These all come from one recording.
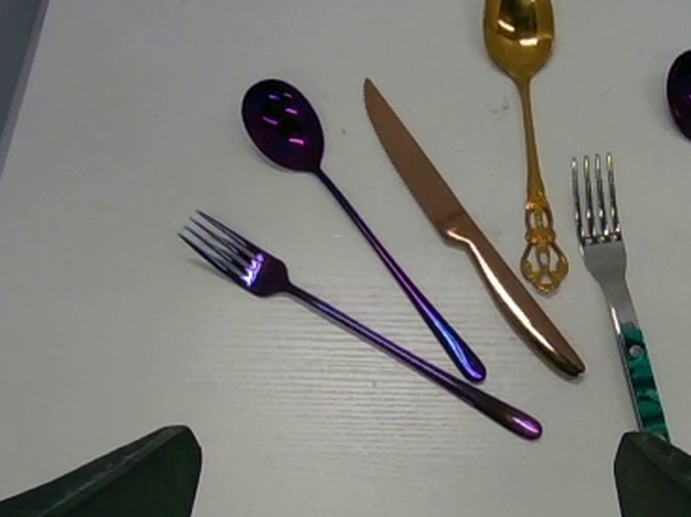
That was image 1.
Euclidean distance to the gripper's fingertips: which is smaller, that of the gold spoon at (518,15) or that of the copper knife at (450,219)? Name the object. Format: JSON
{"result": "copper knife"}
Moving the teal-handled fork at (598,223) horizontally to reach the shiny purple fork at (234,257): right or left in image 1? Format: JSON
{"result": "left"}
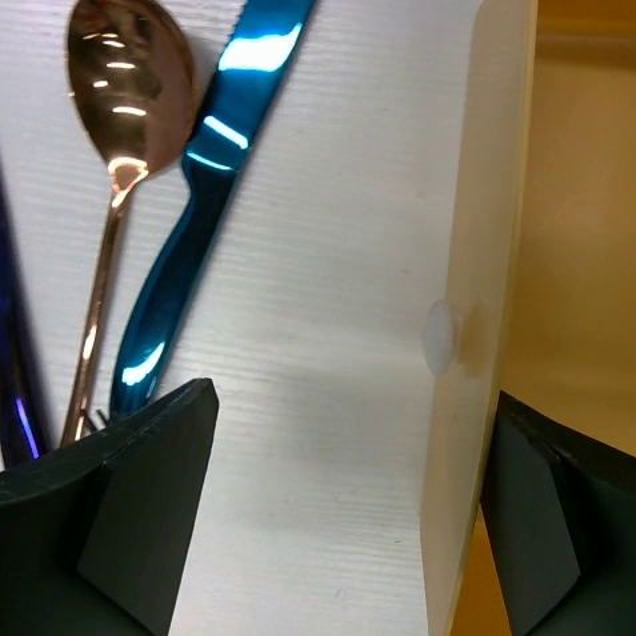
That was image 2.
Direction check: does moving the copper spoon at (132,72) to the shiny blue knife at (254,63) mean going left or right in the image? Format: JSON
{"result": "right"}
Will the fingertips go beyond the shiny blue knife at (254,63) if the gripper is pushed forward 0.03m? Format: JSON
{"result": false}
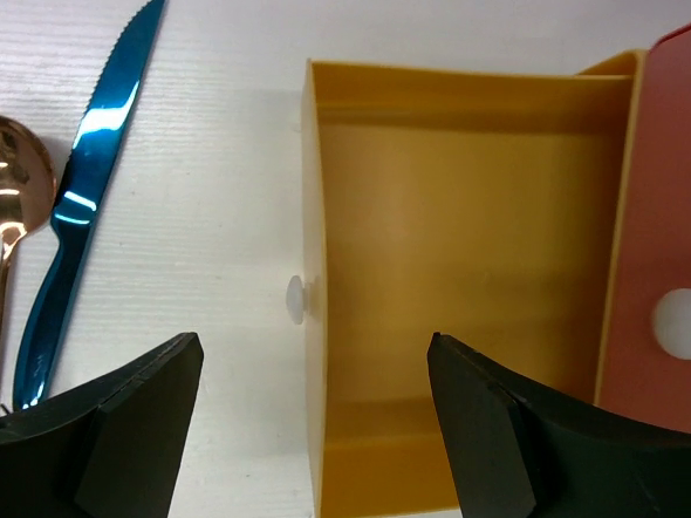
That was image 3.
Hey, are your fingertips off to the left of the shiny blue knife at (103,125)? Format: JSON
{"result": false}
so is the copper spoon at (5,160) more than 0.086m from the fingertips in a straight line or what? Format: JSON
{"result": true}
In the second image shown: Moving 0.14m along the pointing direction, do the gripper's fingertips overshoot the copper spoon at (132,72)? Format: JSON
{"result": true}
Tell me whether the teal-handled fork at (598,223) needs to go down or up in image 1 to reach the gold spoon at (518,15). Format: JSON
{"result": "up"}
